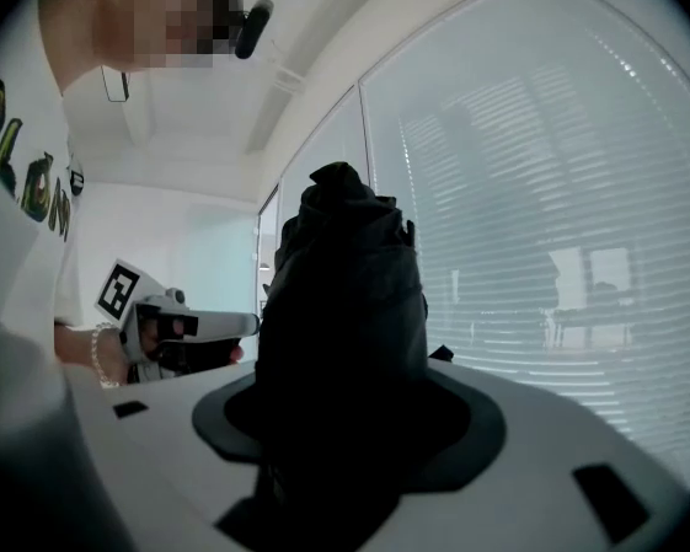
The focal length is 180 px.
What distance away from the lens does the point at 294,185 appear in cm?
130.2

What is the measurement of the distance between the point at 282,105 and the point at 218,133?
38.16 inches

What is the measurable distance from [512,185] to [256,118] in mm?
2755

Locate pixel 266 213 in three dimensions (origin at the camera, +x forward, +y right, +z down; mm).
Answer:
(2165, -988, -772)

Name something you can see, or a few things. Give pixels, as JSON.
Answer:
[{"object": "folded umbrella", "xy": [342, 284]}]

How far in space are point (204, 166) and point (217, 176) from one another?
23.9 centimetres

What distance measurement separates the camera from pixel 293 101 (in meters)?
1.524

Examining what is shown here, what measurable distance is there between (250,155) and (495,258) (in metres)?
3.142

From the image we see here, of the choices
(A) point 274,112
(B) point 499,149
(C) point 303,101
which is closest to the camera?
(B) point 499,149

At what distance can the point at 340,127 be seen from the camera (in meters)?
0.857

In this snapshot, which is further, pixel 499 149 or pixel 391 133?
pixel 391 133

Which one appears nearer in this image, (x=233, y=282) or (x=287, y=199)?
(x=287, y=199)

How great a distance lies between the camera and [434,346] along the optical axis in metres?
0.470

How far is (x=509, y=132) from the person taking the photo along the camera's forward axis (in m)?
0.276

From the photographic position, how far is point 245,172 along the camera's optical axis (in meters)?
2.257

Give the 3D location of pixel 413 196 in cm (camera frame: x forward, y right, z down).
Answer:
(52.4, 21.2, -24.9)

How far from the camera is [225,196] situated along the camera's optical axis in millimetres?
2098

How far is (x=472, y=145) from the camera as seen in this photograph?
0.360 m
